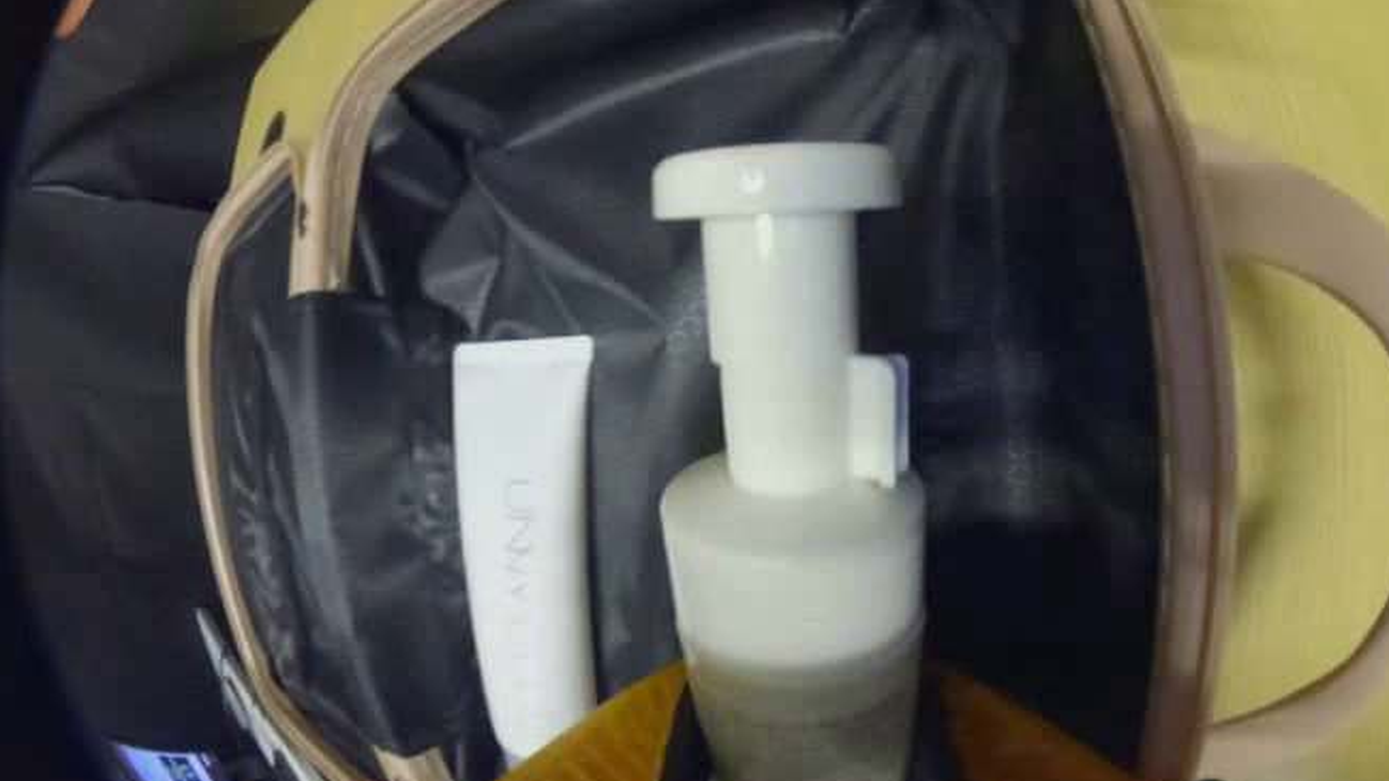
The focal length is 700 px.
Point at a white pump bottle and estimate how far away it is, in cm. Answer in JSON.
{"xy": [788, 514], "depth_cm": 9.1}
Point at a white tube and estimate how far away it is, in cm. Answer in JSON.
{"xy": [521, 379], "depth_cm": 21.1}
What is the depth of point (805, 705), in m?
0.094
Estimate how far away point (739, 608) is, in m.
0.091
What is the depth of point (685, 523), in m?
0.094
